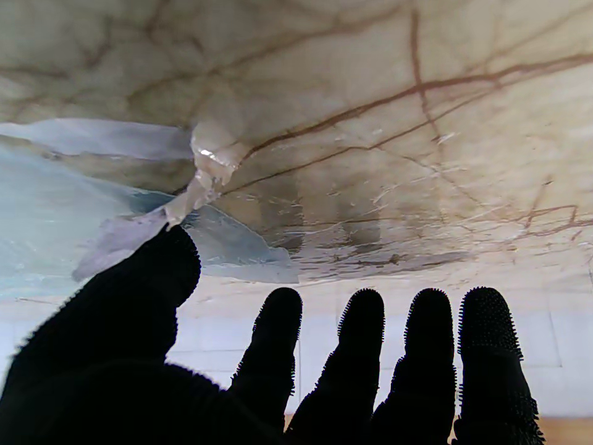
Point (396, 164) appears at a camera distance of 8 centimeters.
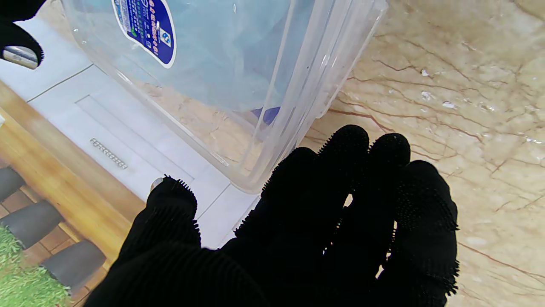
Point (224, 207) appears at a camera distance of 37 centimeters.
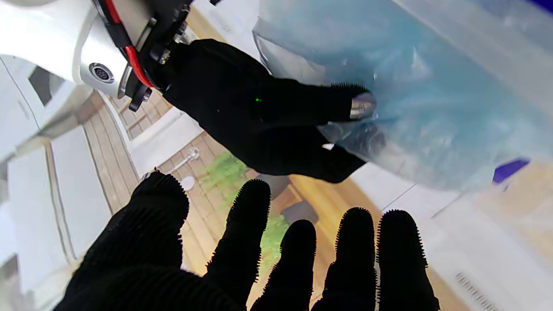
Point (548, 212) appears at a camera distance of 26 centimeters.
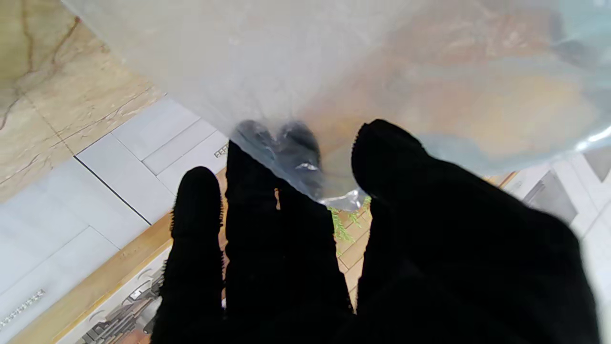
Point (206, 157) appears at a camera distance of 38 centimeters.
